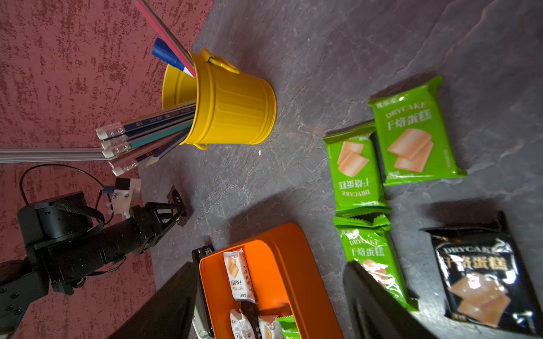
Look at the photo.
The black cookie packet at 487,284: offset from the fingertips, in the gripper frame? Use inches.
right by 5.8, down by 1.4 and forward by 0.8

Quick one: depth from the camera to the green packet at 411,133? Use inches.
6.0

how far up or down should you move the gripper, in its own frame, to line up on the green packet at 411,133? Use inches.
up by 1.6

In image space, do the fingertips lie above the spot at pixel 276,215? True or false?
false

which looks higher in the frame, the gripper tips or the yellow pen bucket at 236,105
the yellow pen bucket at 236,105

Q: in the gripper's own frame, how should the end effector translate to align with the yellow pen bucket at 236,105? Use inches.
left by 1.5 and up by 1.9

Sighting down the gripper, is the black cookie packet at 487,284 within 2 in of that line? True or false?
false

